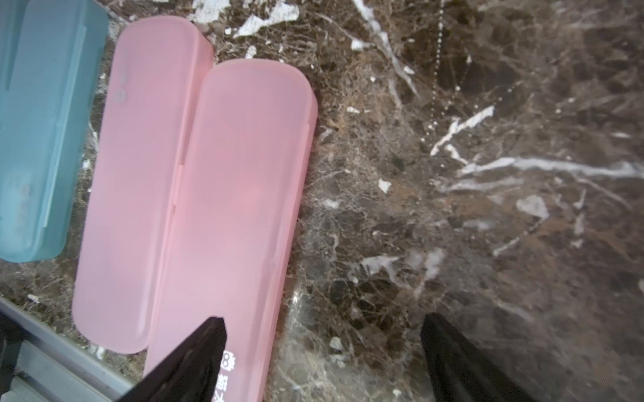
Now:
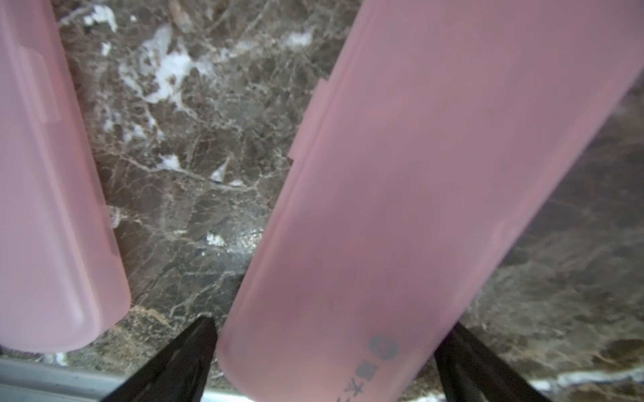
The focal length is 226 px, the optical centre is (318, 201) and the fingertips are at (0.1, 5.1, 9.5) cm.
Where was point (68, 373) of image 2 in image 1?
[99, 367]
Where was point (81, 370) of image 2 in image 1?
[109, 367]
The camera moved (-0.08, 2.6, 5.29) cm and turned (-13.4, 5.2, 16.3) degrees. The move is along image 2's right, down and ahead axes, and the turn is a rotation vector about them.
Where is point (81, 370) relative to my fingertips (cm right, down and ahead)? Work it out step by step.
Same point in image 1: (109, 367)
Lens distortion: small
Corrected for the turn = (109, 367) rotated by (13.4, -5.2, -16.3) degrees = (151, 353)
Shift in x = 151 − 81 = 70 px
Pixels from centre = 151 − 318 = -167 px
Depth = (focal length × move right − pixels from centre × move ahead) / shift = (226 × (-0.08) − (-167) × 5.29) / 70 = (-18.08 − (-883.43)) / 70 = 865.35 / 70 = 12.4 cm
Right of the camera ≈ -13.1 cm
Down from the camera ≈ 8.7 cm
Offset = (right, down, depth) − fingertips = (-13.1, 8.7, 12.4) − (0.1, 5.1, 9.5) = (-13.2, 3.6, 2.9) cm
Between the fingers? no
